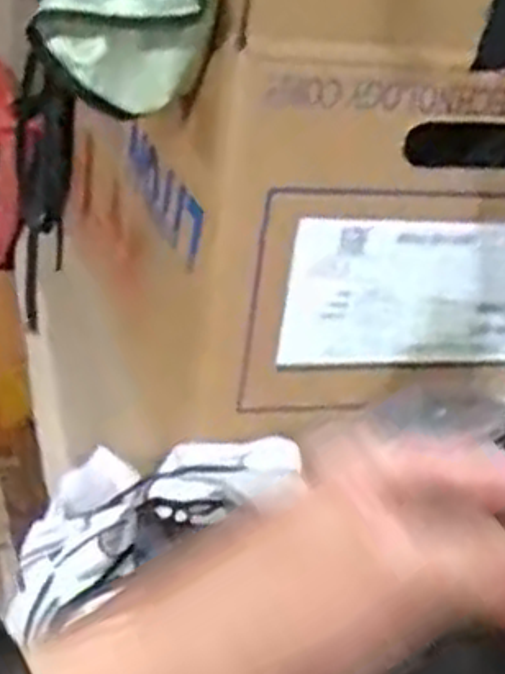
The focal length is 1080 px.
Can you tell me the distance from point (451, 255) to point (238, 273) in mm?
136

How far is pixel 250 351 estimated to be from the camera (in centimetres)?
68.9

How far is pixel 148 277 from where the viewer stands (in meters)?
0.769

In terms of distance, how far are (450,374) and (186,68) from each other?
26.6cm

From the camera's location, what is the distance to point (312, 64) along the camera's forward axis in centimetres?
60.8

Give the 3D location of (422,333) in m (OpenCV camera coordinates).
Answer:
(0.109, -0.003, 0.704)

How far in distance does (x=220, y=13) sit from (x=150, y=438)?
30.1cm

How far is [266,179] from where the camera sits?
63.1 centimetres

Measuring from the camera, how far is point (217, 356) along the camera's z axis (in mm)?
702

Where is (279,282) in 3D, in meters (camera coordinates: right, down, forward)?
(0.016, -0.034, 0.667)

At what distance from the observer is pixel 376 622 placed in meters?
0.273

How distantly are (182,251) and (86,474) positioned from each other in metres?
0.160

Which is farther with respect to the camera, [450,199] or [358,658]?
[450,199]

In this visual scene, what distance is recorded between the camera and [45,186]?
2.443ft

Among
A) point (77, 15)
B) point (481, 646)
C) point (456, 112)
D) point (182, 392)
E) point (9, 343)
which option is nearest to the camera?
point (481, 646)

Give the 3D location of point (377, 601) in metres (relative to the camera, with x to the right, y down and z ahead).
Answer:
(0.031, 0.065, 0.273)

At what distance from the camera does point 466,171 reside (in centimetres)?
66.9

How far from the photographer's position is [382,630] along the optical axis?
273 mm

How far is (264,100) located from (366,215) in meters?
0.099

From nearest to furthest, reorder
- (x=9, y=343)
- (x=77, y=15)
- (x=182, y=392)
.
(x=77, y=15), (x=182, y=392), (x=9, y=343)

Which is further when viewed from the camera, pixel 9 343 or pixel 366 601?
pixel 9 343

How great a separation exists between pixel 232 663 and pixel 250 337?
417 millimetres

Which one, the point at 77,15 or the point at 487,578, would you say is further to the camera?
the point at 77,15
